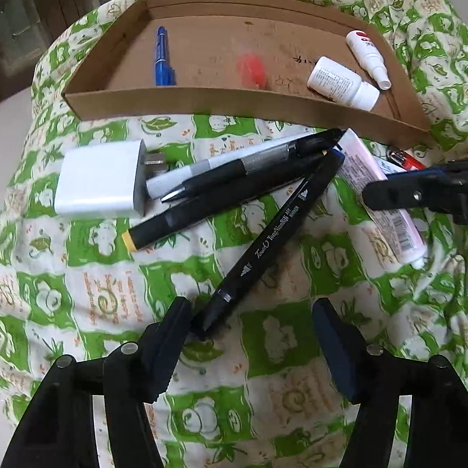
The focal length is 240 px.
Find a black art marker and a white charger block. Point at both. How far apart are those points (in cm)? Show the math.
Black art marker: at (251, 266), depth ≈ 12.0 cm
White charger block: at (102, 179), depth ≈ 11.5 cm
Difference in the image plane ≈ 9.8 cm
Depth difference = 12.0 - 11.5 = 0.5 cm
Total distance = sqrt(difference in the image plane^2 + depth difference^2) = sqrt(9.8^2 + 0.5^2) = 9.8 cm
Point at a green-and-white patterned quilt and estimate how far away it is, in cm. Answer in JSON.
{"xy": [251, 401], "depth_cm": 10.9}
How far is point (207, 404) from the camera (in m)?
0.105
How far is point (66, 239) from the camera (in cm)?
11.8
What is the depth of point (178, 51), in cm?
17.6
